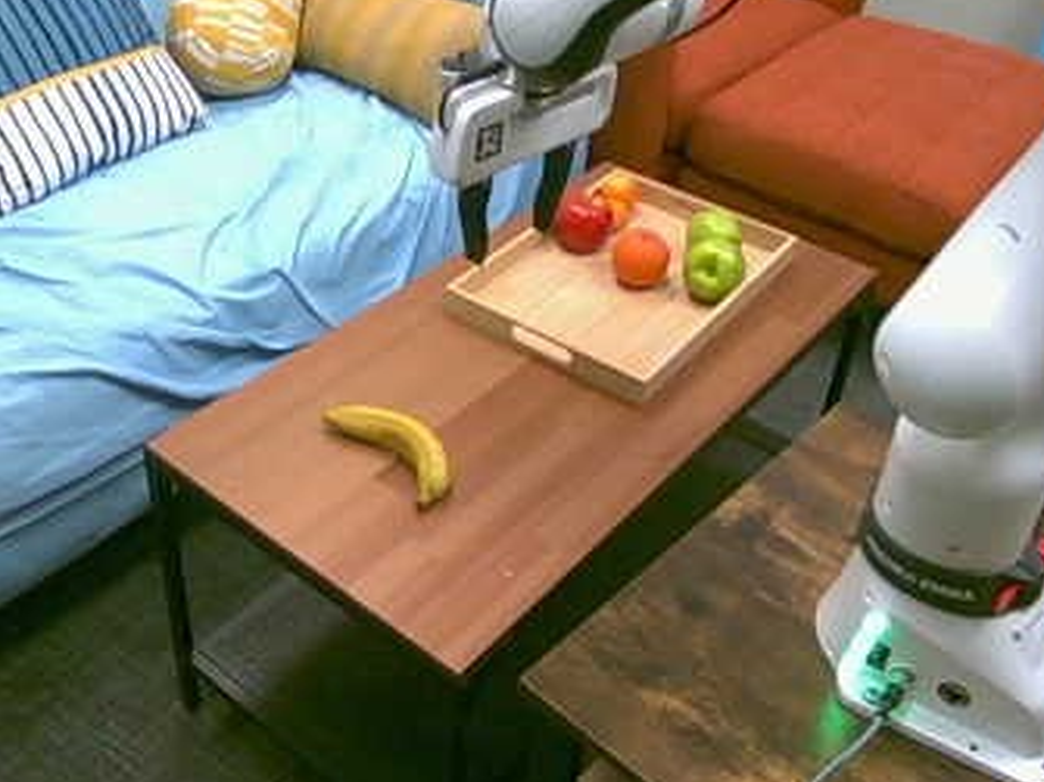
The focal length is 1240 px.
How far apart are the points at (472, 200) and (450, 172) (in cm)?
6.4
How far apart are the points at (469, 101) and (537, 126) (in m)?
0.09
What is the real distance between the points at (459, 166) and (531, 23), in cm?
18.3
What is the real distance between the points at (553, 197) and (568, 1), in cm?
32.5
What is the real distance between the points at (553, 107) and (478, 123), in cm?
9.5
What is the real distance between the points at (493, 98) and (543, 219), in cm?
18.8
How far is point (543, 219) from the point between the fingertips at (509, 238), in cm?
4.1
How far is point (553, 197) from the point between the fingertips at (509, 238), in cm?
5.5
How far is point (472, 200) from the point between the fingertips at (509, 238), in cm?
8.6
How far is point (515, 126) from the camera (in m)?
1.05
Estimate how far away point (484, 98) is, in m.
1.00
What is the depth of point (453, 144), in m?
1.01
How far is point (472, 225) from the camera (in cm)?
110.1
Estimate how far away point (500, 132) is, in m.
1.04
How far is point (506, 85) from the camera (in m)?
1.02
